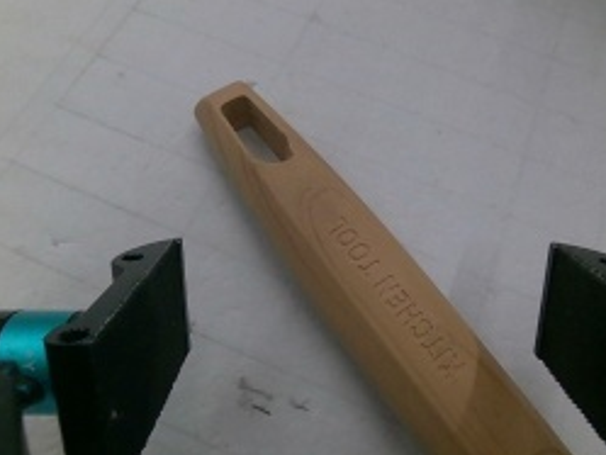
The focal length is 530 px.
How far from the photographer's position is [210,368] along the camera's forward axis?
4.35 inches

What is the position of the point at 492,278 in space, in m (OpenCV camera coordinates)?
(0.045, 0.012, 0.125)

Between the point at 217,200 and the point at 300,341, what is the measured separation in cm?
4.0

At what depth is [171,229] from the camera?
125mm

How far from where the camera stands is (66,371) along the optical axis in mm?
60

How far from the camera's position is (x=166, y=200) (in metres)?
0.13

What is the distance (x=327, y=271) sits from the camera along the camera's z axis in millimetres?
106

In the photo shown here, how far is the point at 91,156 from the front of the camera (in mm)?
133

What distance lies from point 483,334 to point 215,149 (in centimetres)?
7.7

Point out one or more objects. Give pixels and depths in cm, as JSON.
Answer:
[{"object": "wooden handle", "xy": [393, 310], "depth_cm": 10.1}]

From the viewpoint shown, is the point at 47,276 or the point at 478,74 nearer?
the point at 47,276

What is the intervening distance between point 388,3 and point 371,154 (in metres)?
0.06

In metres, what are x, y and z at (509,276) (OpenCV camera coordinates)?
(0.050, 0.012, 0.126)

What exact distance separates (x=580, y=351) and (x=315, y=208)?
0.185ft

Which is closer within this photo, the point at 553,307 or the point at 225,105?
the point at 553,307

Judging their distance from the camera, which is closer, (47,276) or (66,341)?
(66,341)

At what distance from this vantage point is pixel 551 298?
3.57 inches

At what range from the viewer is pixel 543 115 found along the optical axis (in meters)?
0.15
